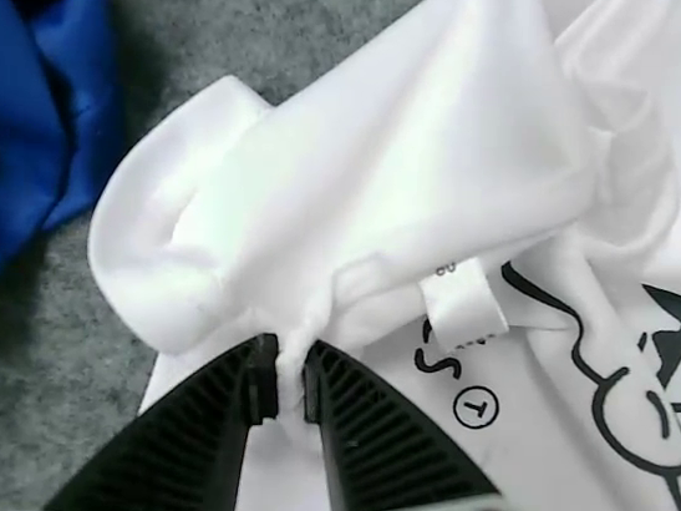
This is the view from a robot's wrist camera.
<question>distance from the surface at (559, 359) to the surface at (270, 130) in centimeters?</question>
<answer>9.1</answer>
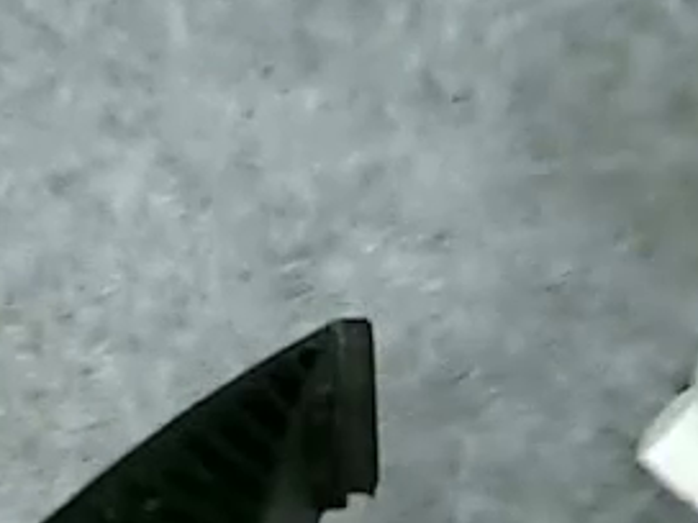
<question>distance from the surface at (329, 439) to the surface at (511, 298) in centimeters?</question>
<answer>5.3</answer>
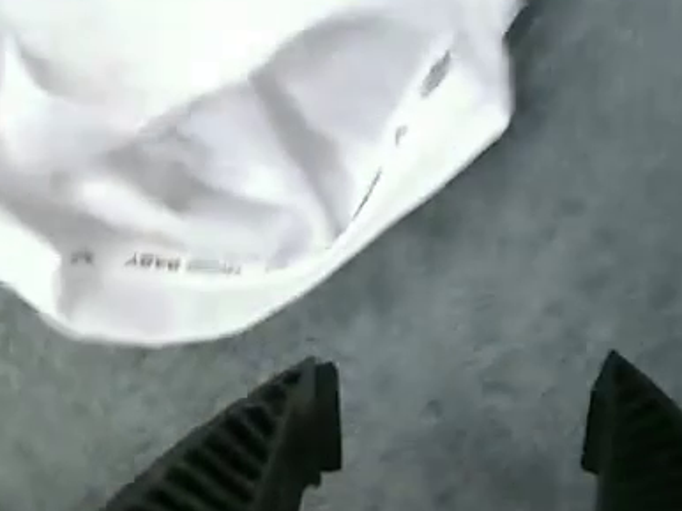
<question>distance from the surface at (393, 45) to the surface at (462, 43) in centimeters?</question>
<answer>1.5</answer>
